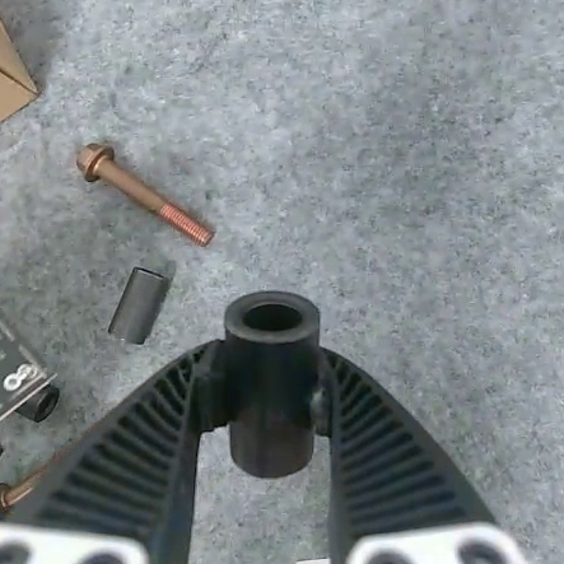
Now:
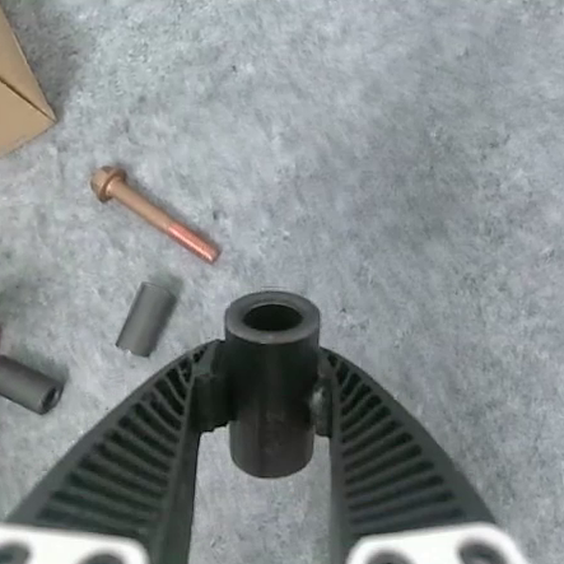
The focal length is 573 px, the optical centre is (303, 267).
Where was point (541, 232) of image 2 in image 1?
[546, 213]
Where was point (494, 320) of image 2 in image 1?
[495, 303]
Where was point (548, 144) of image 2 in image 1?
[555, 119]
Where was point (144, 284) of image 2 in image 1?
[136, 269]
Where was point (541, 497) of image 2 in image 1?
[539, 481]
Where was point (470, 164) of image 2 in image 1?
[474, 141]
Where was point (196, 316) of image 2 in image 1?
[190, 300]
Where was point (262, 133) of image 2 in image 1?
[256, 107]
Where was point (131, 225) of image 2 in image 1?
[121, 207]
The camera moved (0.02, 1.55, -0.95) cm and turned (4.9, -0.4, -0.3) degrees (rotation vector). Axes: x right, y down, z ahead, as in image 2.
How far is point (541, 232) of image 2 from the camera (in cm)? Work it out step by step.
In image 1: (546, 213)
Lens distortion: small
Corrected for the turn = (546, 213) rotated by (-4.9, 0.4, 0.3) degrees = (550, 263)
Shift in y = 263 − 232 = 31 px
Pixels from centre = 263 − 267 = -4 px
Depth = (focal length × move down − pixels from centre × move ahead) / shift = (573 × 1.55 − (-4) × (-0.95)) / 31 = (888.15 − 3.8) / 31 = 884.35 / 31 = 28.5 cm
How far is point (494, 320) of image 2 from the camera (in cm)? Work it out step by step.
In image 1: (495, 303)
Lens distortion: small
Corrected for the turn = (495, 303) rotated by (-4.9, 0.4, 0.3) degrees = (501, 354)
Shift in y = 354 − 320 = 34 px
Pixels from centre = 354 − 267 = 87 px
Depth = (focal length × move down − pixels from centre × move ahead) / shift = (573 × 1.55 − 87 × (-0.95)) / 34 = (888.15 − (-82.65)) / 34 = 970.8 / 34 = 28.6 cm
